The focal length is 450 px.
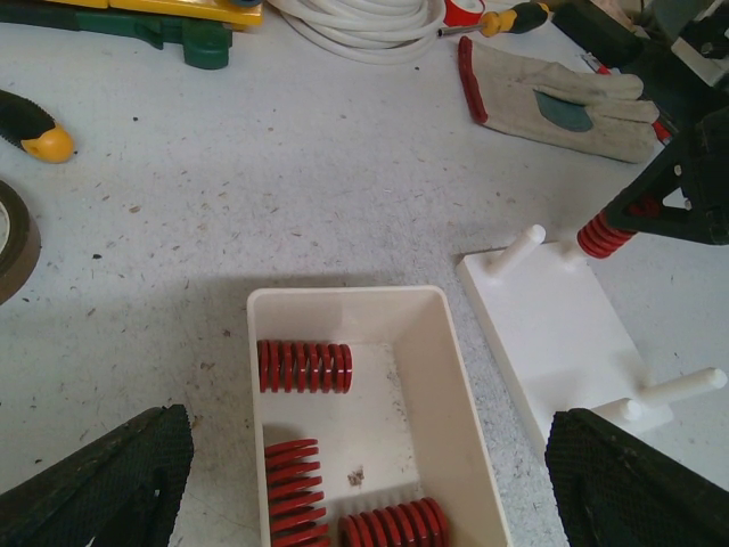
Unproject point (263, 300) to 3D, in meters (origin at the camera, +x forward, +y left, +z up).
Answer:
(0.224, 0.055, -0.011)

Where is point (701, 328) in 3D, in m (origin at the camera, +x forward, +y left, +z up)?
(0.406, -0.305, -0.046)

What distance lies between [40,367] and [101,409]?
4.1 cm

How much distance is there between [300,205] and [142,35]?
20.6 centimetres

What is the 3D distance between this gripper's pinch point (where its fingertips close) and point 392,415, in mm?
195

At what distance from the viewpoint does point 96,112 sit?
1.080 ft

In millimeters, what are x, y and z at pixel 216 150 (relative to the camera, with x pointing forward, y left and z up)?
(344, 121, 100)

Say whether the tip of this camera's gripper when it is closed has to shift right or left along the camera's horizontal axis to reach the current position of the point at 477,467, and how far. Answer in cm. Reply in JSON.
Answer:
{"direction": "right", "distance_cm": 5.1}

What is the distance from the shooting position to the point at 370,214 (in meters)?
0.36

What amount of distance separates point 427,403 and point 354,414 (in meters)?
0.05

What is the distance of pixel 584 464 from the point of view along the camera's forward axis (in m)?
0.08

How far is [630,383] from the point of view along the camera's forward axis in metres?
0.33

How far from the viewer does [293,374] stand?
0.25 metres

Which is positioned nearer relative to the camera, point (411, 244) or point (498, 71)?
point (411, 244)

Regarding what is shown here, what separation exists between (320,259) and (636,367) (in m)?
0.26

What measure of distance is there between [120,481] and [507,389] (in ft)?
0.94

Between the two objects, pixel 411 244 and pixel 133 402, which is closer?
pixel 133 402

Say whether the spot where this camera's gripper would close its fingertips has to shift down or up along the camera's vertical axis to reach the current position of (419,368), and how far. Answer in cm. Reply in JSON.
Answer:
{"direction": "down", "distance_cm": 2.1}

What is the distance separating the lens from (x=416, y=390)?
274mm

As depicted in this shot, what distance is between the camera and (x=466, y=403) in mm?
225

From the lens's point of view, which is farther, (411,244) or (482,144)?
(482,144)

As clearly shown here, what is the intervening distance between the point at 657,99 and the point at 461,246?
0.41 m

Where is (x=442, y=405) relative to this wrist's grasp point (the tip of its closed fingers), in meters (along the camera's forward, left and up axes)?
(0.150, -0.038, -0.036)

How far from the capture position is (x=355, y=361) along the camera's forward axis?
0.29m

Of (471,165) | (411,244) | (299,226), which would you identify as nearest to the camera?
(299,226)

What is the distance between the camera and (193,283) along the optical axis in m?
0.29

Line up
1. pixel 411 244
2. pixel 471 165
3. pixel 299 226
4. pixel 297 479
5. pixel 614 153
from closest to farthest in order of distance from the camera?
pixel 297 479 < pixel 299 226 < pixel 411 244 < pixel 471 165 < pixel 614 153
